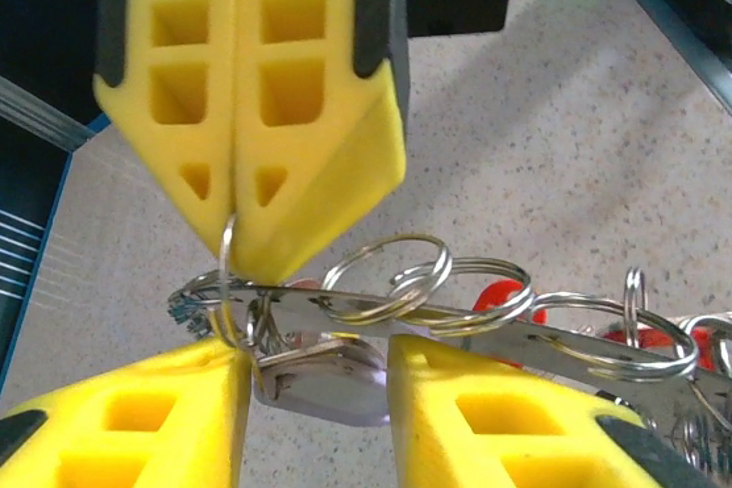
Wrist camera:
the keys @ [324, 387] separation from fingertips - 1.3 cm
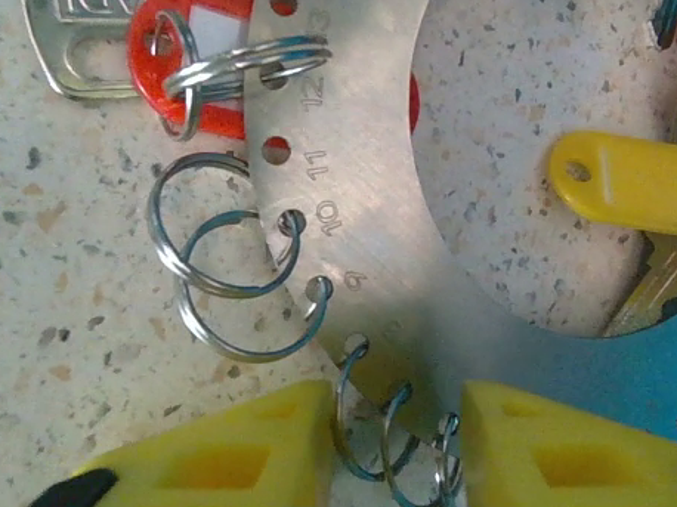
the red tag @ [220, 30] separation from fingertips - 6.6 cm
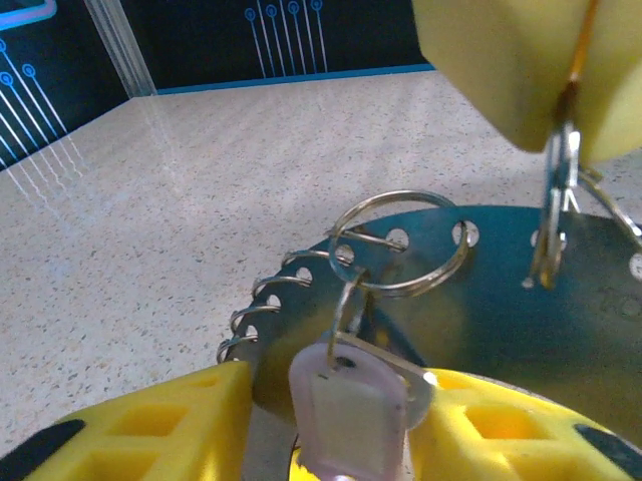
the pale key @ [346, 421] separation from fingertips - 2.7 cm
